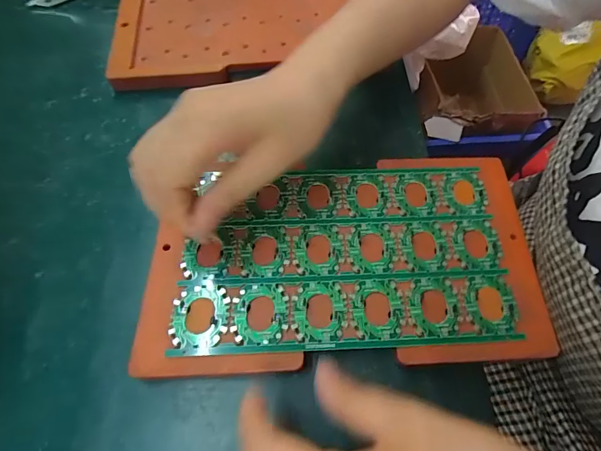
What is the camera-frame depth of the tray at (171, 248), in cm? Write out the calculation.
Edge pixels: (135, 325), (545, 301)
True size across the line of sight ~ 26.2 cm
Size in the image = sqrt((545 - 135)**2 + (325 - 301)**2) = 411 px
Focal length ~ 400 px
Distance = focal length * true size / size in the image = 400 * 26.2 / 411 = 25.5 cm
